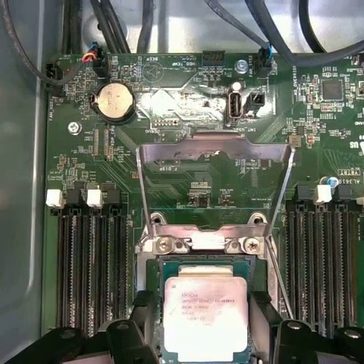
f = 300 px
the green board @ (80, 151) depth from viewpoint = 16.9 cm
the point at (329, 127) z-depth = 16.8 cm
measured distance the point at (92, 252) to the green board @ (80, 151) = 5.7 cm
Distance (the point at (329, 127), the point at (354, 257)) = 7.2 cm
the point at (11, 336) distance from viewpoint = 14.0 cm
